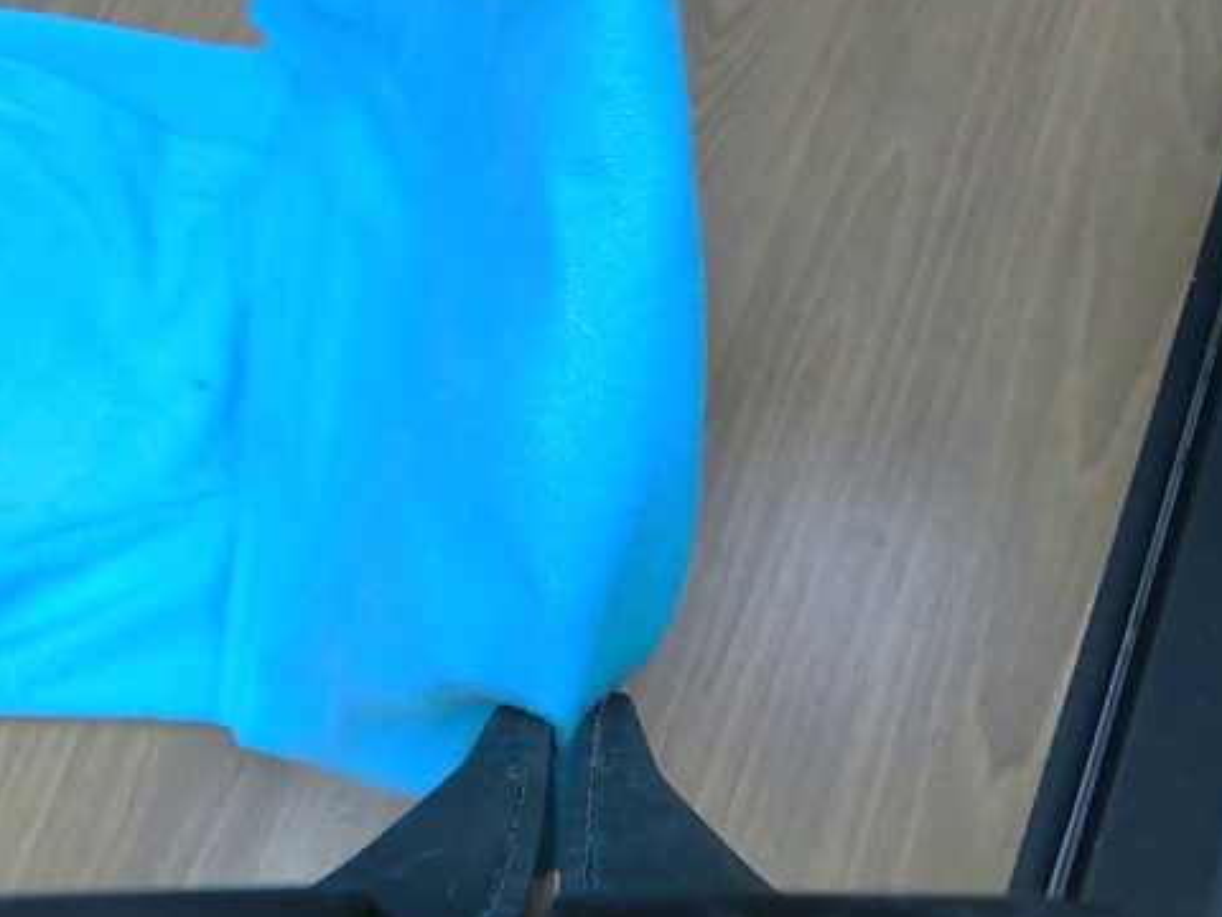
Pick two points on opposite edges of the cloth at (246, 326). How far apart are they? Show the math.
Real size ≈ 22.2 cm
Edge pixels: (246, 49), (246, 742)
Apparent size = 742 - 49 = 693 px
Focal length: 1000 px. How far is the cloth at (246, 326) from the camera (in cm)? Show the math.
Distance = focal length × real size / apparent size = 1000 × 22.2 / 693 = 32.0 cm
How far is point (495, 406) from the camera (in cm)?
14.2
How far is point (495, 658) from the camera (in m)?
0.143
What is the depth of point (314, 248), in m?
0.305
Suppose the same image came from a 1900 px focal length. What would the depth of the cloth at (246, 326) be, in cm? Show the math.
Distance = focal length × real size / apparent size = 1900 × 22.2 / 693 = 60.9 cm
